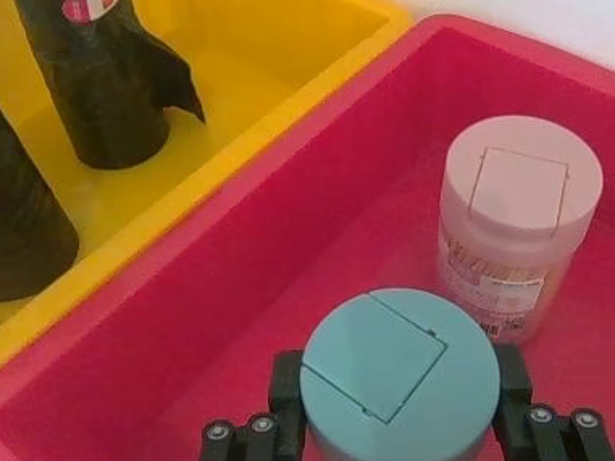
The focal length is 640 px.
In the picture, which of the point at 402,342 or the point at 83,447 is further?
the point at 83,447

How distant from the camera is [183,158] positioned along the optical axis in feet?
1.05

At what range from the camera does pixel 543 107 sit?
0.26 metres

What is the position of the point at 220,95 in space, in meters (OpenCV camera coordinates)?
(-0.046, -0.072, 0.347)

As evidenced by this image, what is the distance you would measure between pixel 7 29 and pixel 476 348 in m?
0.27

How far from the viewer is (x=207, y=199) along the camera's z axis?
21.4 cm

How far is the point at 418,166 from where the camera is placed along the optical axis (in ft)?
1.01

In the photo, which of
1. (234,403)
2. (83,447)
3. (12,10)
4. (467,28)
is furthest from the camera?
(12,10)

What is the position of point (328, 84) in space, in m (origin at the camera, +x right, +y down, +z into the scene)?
(0.008, -0.057, 0.248)

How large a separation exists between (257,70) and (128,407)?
0.21 meters

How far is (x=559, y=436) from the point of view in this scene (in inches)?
5.32

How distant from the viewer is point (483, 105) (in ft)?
0.91

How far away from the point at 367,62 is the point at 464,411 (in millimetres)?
157

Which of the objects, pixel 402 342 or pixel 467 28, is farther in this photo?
pixel 467 28

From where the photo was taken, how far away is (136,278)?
196 millimetres

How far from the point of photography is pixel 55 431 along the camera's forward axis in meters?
0.19

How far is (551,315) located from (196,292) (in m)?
0.14

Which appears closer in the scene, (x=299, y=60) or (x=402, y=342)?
(x=402, y=342)

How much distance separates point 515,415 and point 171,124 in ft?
0.81

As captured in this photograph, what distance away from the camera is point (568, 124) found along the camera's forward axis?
253 mm

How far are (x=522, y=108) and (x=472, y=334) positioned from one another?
0.14 metres

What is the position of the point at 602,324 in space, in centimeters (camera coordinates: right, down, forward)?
(11.9, 3.8, 24.4)

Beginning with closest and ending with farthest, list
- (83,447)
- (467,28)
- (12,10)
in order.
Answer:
(83,447) → (467,28) → (12,10)
